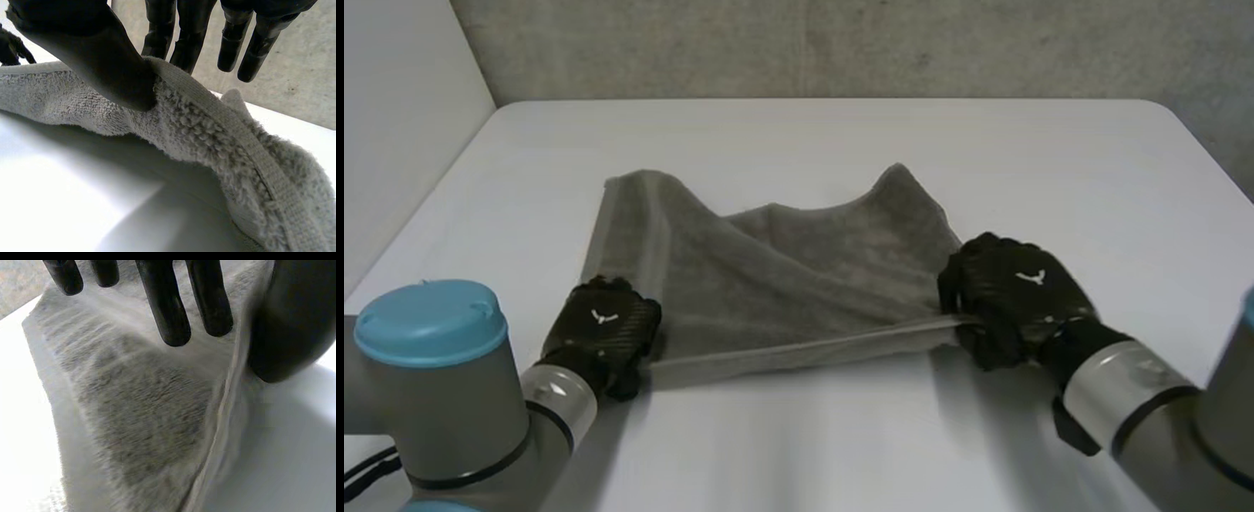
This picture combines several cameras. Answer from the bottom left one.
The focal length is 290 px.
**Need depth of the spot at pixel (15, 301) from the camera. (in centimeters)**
Approximately 61.7 cm.

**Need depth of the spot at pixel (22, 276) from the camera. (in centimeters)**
Approximately 60.4 cm.

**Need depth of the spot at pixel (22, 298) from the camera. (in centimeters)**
Approximately 62.0 cm.

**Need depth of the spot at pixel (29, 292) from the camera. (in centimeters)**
Approximately 62.0 cm.

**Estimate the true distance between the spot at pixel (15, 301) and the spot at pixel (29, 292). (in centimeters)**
They're about 3.3 cm apart.

